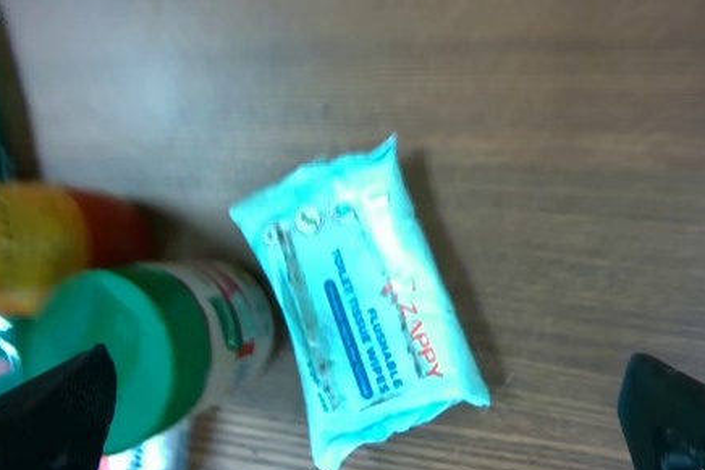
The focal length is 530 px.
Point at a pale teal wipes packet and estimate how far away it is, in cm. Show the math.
Pixel: (330, 228)
Edge pixels: (306, 166), (402, 430)
Apparent size = √((402 - 306)² + (430 - 166)²) = 281 px
Physical size ≈ 11.8 cm
Depth = focal length × physical size / apparent size = 530 × 11.8 / 281 = 22.3 cm
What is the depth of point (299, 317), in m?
0.22
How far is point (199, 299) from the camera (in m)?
0.20
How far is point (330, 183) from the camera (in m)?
0.23
